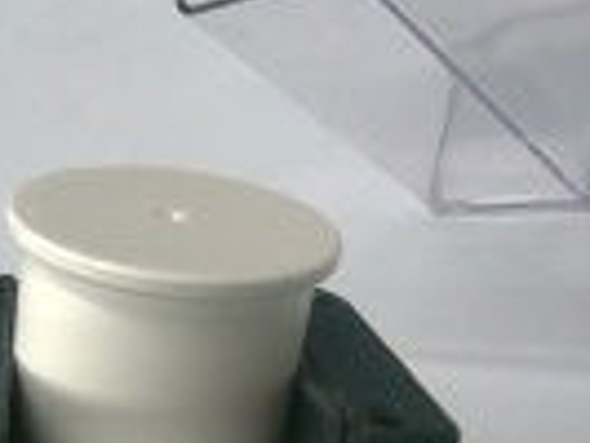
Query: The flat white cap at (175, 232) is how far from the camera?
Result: ~0.082m
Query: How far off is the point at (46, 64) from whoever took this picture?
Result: ~0.432m
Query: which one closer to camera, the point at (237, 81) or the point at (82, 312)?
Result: The point at (82, 312)
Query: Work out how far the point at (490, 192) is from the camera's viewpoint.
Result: ~0.257m
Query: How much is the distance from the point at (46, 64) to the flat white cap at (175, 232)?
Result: ~0.372m
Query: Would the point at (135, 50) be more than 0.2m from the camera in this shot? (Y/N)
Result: Y
